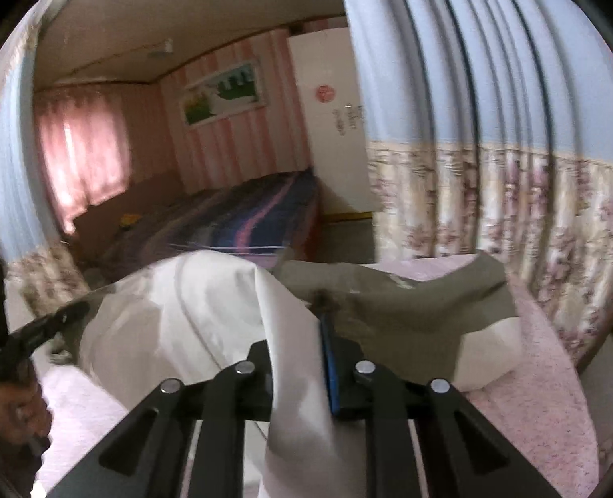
pixel <203, 86> camera depth: 2.7 m.
distance camera to pixel <135, 76>: 2.2 m.
depth to the curtain at <482, 93>: 0.3 m.
pixel <445, 158> depth: 0.4 m.
pixel <209, 206> depth from viewpoint: 2.3 m.
